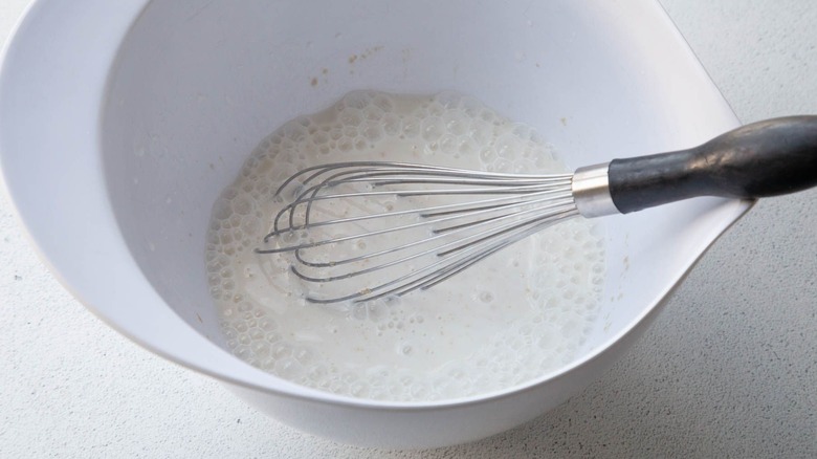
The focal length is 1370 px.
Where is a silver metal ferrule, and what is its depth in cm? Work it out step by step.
Pixel: (593, 191)
Endpoints: (587, 166), (599, 216)
Apparent size = √((599 − 587)² + (216 − 166)²) = 51 px
Physical size ≈ 2.2 cm
Distance from the camera = focal length × physical size ÷ apparent size = 1370 × 2.2 ÷ 51 = 59.1 cm
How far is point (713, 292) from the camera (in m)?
0.692
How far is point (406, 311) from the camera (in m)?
0.665
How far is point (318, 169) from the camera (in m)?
0.713
